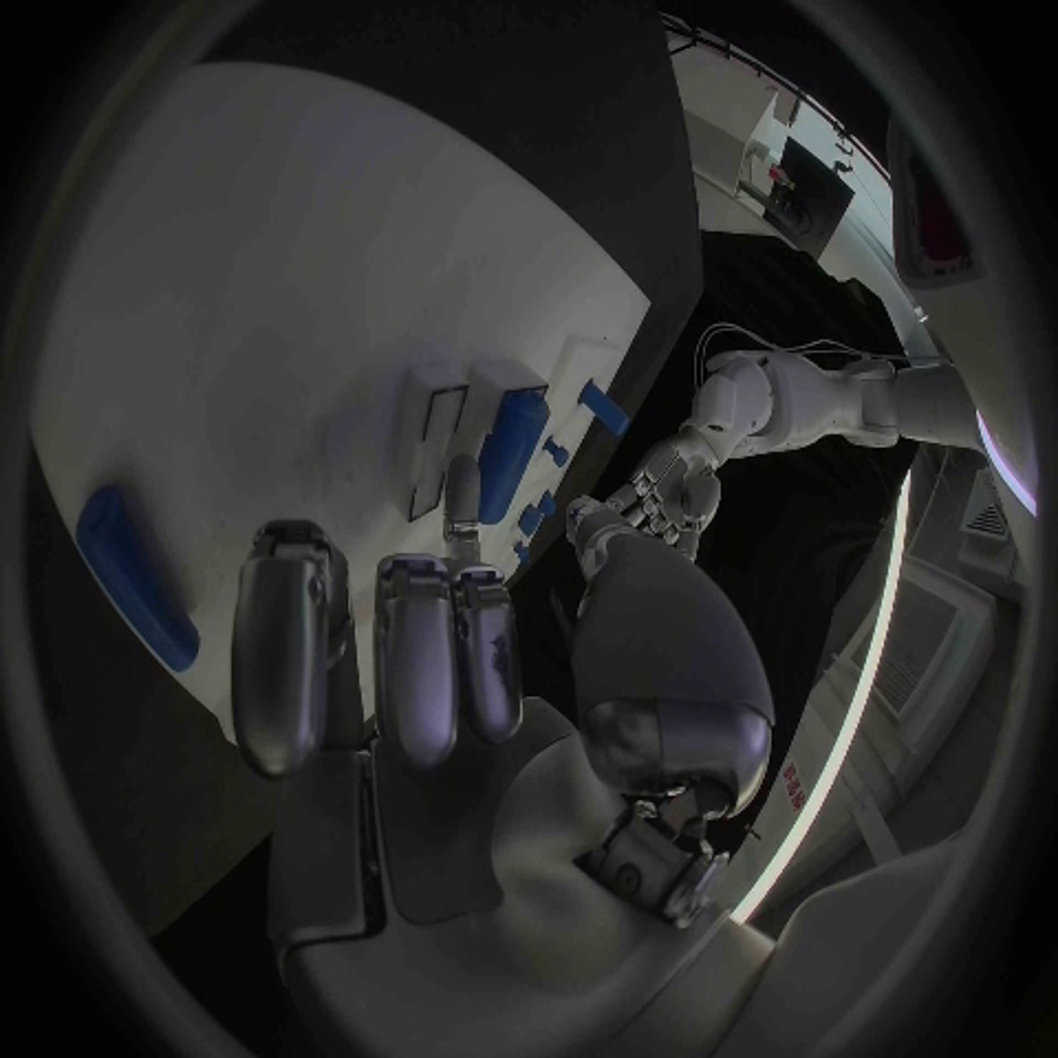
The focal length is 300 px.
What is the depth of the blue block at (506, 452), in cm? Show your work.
Real size: about 2.2 cm
Endpoints: (483, 443), (528, 461)
Size in pixels = sqrt((528 - 483)^2 + (461 - 443)^2) = 48 px
Distance from the camera = focal length * real size / size in pixels = 300 * 2.2 / 48 = 13.8 cm
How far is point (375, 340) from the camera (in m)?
0.07
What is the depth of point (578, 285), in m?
0.14
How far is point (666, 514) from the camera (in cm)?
33.3
